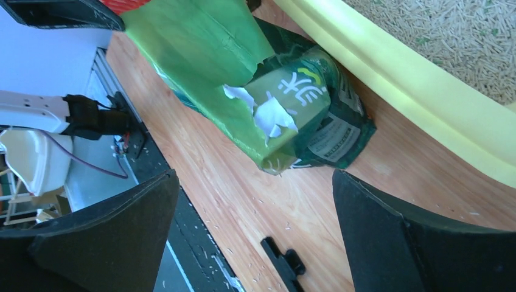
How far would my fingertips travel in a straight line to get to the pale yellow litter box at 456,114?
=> 13.6 centimetres
